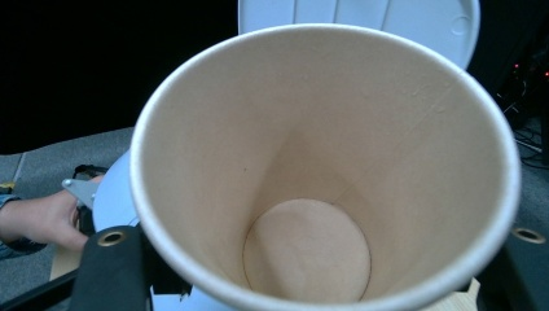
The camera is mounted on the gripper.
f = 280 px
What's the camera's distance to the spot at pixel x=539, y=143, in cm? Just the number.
158.4

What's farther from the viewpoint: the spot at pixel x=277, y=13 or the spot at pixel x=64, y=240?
spot at pixel x=64, y=240

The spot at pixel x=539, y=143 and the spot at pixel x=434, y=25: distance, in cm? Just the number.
201.4

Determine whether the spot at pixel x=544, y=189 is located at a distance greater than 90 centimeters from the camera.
yes

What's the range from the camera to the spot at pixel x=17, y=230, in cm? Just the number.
34.7

